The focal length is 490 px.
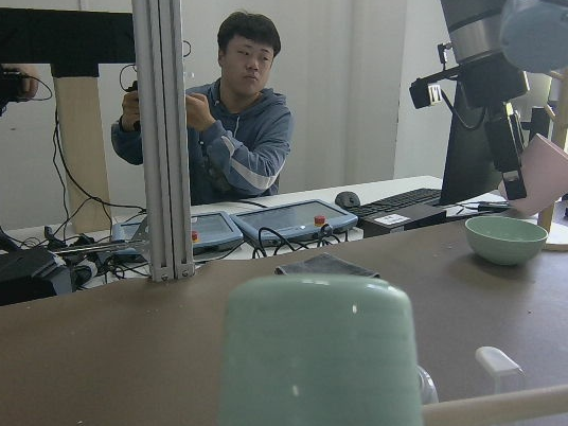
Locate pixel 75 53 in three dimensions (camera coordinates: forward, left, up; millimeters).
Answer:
(1177, 500, 383)

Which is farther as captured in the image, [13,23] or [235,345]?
[13,23]

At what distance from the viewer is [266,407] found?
10.6 centimetres

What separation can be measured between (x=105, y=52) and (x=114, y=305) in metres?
0.763

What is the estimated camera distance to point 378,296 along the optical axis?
0.115 meters

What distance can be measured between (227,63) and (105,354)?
3.548 feet

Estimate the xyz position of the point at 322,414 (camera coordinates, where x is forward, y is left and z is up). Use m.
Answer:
(0.102, -0.008, -0.042)

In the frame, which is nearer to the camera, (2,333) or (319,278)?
(319,278)

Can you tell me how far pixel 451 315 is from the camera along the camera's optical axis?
2.249ft

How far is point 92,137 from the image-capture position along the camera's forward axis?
1236 millimetres

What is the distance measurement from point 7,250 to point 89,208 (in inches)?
10.30

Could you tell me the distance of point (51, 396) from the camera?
1.679 ft

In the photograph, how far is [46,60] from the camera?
1149mm

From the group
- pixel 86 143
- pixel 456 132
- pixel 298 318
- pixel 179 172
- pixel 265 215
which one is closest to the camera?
pixel 298 318

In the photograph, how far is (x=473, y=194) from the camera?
1.169 metres

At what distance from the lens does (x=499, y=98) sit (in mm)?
597

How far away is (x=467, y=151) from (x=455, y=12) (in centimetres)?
54.7

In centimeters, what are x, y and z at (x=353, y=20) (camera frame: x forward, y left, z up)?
(256.2, -36.1, 100.1)

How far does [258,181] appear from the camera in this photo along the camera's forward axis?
1.473 meters

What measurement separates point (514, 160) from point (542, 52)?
6.17 inches

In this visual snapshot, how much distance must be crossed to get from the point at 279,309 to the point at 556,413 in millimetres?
218

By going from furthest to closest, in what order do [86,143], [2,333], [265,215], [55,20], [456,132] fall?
[265,215] > [86,143] > [55,20] > [456,132] > [2,333]

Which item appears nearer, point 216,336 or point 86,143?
point 216,336
